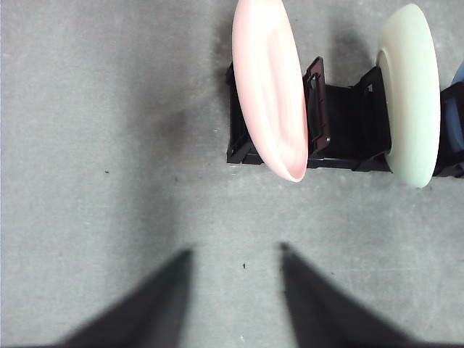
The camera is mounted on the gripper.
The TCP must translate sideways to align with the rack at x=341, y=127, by five inches to the right.
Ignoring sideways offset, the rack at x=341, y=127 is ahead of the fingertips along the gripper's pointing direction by thirteen inches.
